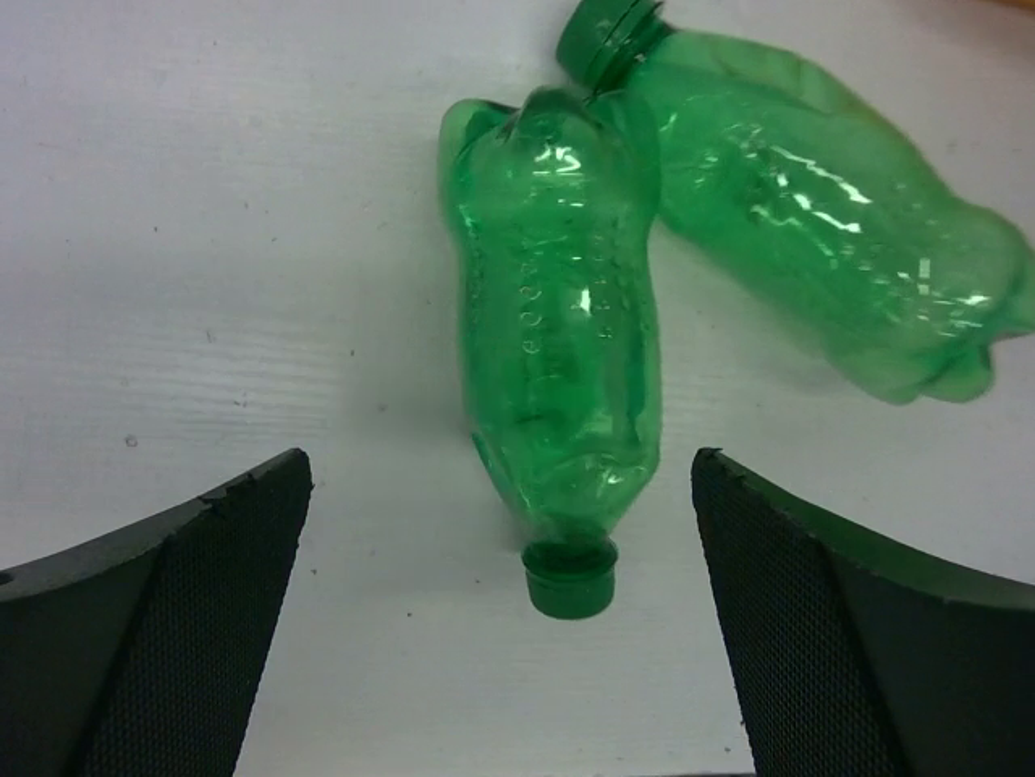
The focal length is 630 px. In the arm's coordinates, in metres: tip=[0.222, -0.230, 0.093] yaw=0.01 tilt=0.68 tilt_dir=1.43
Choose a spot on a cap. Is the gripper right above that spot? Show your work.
Cap: pixel (570, 578)
Going straight down, the gripper lands at: (481, 451)
Error right in the picture ≈ 0.029 m
Error up in the picture ≈ -0.043 m
Picture right, in the arm's axes = (cos(yaw), sin(yaw)) = (cos(0.01), sin(0.01)) = (1.000, 0.010)
Picture up, in the arm's axes = (-sin(yaw), cos(yaw)) = (-0.010, 1.000)
Move = error right × picture right + error up × picture up = 0.029 × (1.000, 0.010) + (-0.043) × (-0.010, 1.000) = (0.029, -0.043) m
Goal = tip + move = (0.222, -0.230) + (0.029, -0.043) = (0.251, -0.273) m
Distance to move = √(0.029² + (-0.043)²) = 0.052 m
Lined up (within 0.02 m)? 0.052 ≥ 0.02, so no
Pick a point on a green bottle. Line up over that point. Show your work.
Green bottle: pixel (788, 178)
Going straight down, the gripper lands at: (481, 451)
Error right in the picture ≈ 0.088 m
Error up in the picture ≈ 0.080 m
Picture right, in the arm's axes = (cos(yaw), sin(yaw)) = (cos(0.01), sin(0.01)) = (1.000, 0.010)
Picture up, in the arm's axes = (-sin(yaw), cos(yaw)) = (-0.010, 1.000)
Move = error right × picture right + error up × picture up = 0.088 × (1.000, 0.010) + 0.080 × (-0.010, 1.000) = (0.087, 0.081) m
Goal = tip + move = (0.222, -0.230) + (0.087, 0.081) = (0.309, -0.149) m
Distance to move = √(0.087² + 0.081²) = 0.119 m
Lined up to begin with (within 0.02 m)? 0.119 ≥ 0.02, so no
